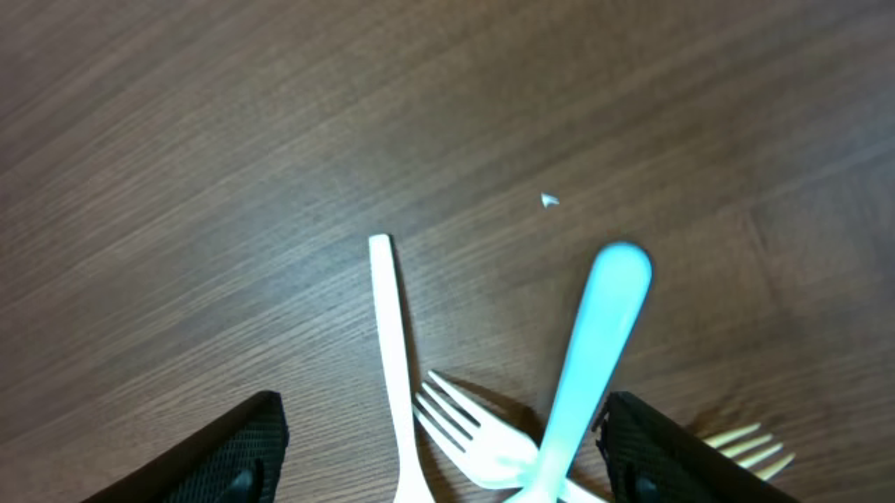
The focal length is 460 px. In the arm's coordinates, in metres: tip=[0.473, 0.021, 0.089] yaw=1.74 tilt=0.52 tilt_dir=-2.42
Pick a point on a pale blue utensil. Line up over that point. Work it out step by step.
Pale blue utensil: at (617, 287)
Going straight down, the gripper lands at: (514, 330)
Error right in the image ≈ 0.040 m
Error up in the image ≈ 0.020 m
Image right, in the arm's axes = (cos(yaw), sin(yaw)) = (cos(1.74), sin(1.74)) = (-0.168, 0.986)
Image up, in the arm's axes = (-sin(yaw), cos(yaw)) = (-0.986, -0.168)
Move = error right * image right + error up * image up = 0.040 * (-0.168, 0.986) + 0.020 * (-0.986, -0.168) = (-0.026, 0.036) m
Goal = tip + move = (0.473, 0.021) + (-0.026, 0.036) = (0.447, 0.057) m
Distance to move = sqrt((-0.026)^2 + 0.036^2) = 0.044 m
Lined up before the move (within 0.02 m)? 0.044 >= 0.02, so no
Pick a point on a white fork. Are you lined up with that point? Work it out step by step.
White fork: at (495, 454)
Going straight down, the gripper lands at: (514, 330)
Error right in the image ≈ -0.005 m
Error up in the image ≈ -0.047 m
Image right, in the arm's axes = (cos(yaw), sin(yaw)) = (cos(1.74), sin(1.74)) = (-0.168, 0.986)
Image up, in the arm's axes = (-sin(yaw), cos(yaw)) = (-0.986, -0.168)
Move = error right * image right + error up * image up = -0.005 * (-0.168, 0.986) + (-0.047) * (-0.986, -0.168) = (0.047, 0.003) m
Goal = tip + move = (0.473, 0.021) + (0.047, 0.003) = (0.520, 0.024) m
Distance to move = sqrt(0.047^2 + 0.003^2) = 0.047 m
Lined up (within 0.02 m)? 0.047 >= 0.02, so no
